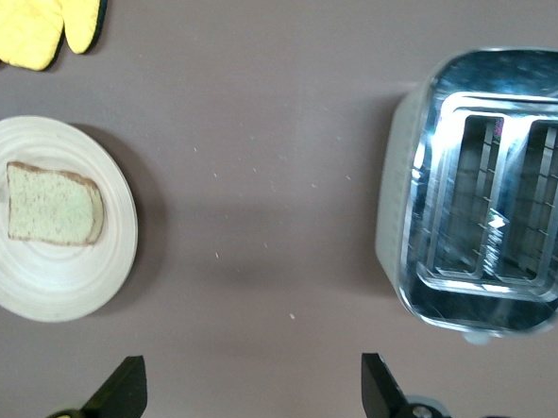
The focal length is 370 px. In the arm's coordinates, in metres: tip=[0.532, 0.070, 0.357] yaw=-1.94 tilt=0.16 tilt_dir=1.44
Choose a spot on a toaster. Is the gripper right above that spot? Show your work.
Toaster: pixel (478, 228)
Where the gripper would land: (306, 231)
Offset right in the picture ~ 0.165 m
Offset up in the picture ~ 0.032 m
Picture right, in the arm's axes = (cos(yaw), sin(yaw)) = (cos(-1.94), sin(-1.94)) = (-0.361, -0.933)
Picture up, in the arm's axes = (-sin(yaw), cos(yaw)) = (0.933, -0.361)
Move = offset right * picture right + offset up * picture up = 0.165 * (-0.361, -0.933) + 0.032 * (0.933, -0.361) = (-0.030, -0.165) m
New position = tip + move = (0.532, 0.070) + (-0.030, -0.165) = (0.502, -0.095) m
Distance to move = sqrt((-0.030)**2 + (-0.165)**2) = 0.168 m
Lined up (within 0.02 m)? 0.168 >= 0.02, so no
